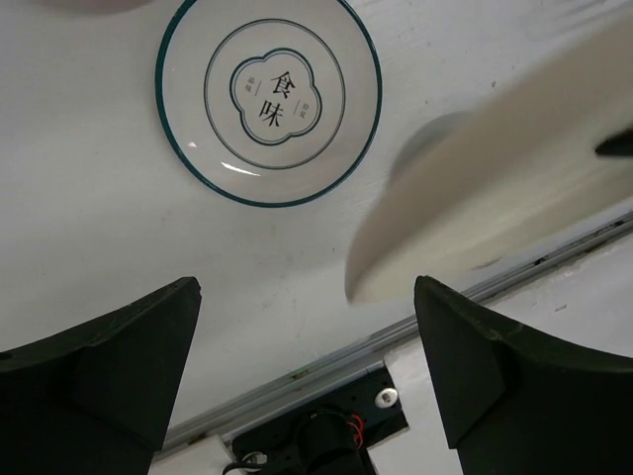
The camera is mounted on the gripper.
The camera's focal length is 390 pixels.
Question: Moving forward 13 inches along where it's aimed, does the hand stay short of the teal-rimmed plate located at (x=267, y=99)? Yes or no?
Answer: No

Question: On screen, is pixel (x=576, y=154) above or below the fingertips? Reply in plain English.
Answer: Pixel (x=576, y=154) appears above the fingertips in the picture.

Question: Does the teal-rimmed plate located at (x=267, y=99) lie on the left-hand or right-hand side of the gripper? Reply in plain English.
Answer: Left, judging by the image.

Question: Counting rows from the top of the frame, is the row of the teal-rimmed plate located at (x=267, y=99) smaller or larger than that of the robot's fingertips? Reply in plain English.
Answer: The row number is smaller for the teal-rimmed plate located at (x=267, y=99).

